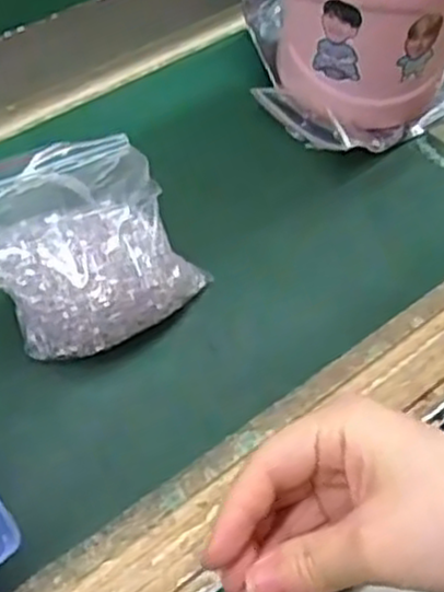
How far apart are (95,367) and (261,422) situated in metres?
0.08

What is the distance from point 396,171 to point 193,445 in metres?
0.20

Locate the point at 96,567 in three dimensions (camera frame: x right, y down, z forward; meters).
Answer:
(-0.050, 0.108, 0.326)

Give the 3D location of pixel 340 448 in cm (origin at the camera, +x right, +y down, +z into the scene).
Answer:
(4.2, 5.4, 29.0)

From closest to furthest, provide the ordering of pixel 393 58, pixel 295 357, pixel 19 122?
pixel 295 357
pixel 393 58
pixel 19 122

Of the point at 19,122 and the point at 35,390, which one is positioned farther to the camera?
the point at 19,122

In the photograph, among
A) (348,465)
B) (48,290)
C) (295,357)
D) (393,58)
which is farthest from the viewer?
(393,58)

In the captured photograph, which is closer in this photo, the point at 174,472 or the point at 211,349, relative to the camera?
the point at 174,472

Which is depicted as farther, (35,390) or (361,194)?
(361,194)

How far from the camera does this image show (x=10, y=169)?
1.308ft

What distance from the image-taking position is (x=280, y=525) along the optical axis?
0.32 metres

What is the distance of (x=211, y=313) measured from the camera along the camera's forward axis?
0.40 metres

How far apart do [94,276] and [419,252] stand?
0.564 ft

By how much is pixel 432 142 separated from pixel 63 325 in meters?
0.25

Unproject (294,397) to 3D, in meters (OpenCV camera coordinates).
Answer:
(0.033, 0.047, 0.374)

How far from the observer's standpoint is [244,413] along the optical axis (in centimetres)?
37.0

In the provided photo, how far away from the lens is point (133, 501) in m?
0.34

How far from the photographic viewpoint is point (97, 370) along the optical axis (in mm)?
387

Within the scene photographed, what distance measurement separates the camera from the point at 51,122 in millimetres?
486

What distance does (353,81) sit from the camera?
44.4 centimetres

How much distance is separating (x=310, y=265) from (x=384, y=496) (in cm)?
16.4

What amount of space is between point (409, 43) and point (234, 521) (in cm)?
27.1

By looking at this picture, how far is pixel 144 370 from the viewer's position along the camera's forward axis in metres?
0.39
